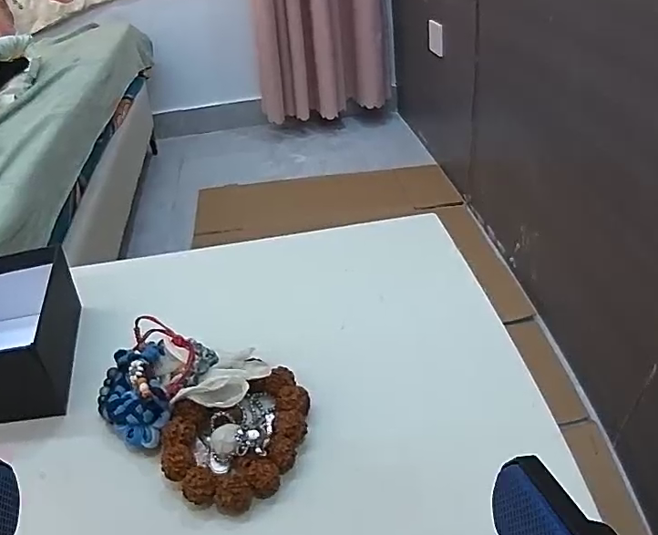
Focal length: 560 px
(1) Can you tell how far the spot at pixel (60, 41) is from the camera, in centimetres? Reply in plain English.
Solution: The spot at pixel (60, 41) appears at a camera distance of 141.4cm.
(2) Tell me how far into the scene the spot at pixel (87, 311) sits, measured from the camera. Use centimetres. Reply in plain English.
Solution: The distance between the lens and the spot at pixel (87, 311) is 40.3cm.
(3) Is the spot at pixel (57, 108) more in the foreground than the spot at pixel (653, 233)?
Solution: Nope.
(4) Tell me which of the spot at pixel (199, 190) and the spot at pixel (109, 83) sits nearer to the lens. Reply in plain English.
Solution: Of the spot at pixel (109, 83) and the spot at pixel (199, 190), the one nearer the lens is the spot at pixel (109, 83).
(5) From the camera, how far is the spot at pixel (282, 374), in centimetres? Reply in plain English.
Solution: Relative to the camera, the spot at pixel (282, 374) sits at a depth of 32.0cm.
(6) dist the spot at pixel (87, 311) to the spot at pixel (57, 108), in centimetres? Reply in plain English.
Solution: Taking depth into account, the spot at pixel (87, 311) and the spot at pixel (57, 108) are 64.5cm apart.
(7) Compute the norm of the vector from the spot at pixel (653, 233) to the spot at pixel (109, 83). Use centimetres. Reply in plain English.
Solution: The distance of the spot at pixel (653, 233) from the spot at pixel (109, 83) is about 111.4cm.
